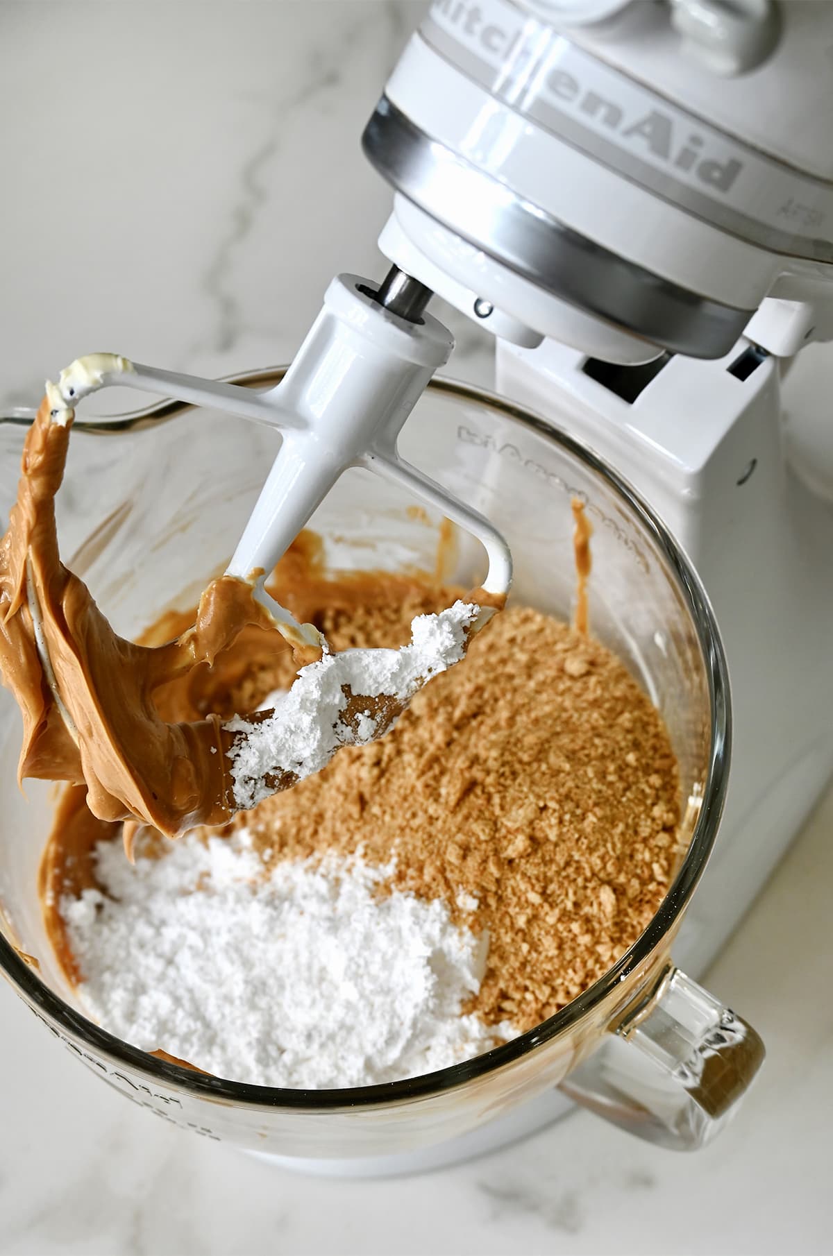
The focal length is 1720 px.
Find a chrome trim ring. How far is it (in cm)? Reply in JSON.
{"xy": [543, 244], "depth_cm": 43.3}
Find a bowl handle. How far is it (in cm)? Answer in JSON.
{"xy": [671, 1065], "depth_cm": 56.2}
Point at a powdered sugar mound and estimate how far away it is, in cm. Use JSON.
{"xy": [277, 966], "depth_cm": 60.6}
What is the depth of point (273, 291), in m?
0.801
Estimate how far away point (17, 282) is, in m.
0.807
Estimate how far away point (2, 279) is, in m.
0.806
